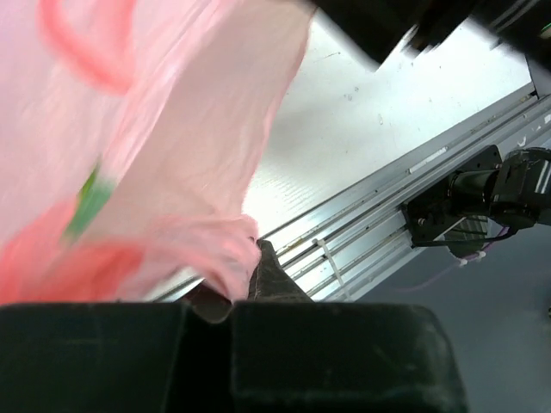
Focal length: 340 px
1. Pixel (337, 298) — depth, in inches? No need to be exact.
About 17 inches
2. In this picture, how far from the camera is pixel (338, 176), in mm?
About 422 millimetres
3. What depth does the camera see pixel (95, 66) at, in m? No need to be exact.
About 0.32 metres
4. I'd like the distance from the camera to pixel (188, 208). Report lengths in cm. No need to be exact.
About 35 centimetres
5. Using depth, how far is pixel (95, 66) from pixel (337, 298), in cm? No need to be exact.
About 37 centimetres
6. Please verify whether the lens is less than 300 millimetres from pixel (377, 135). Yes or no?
No
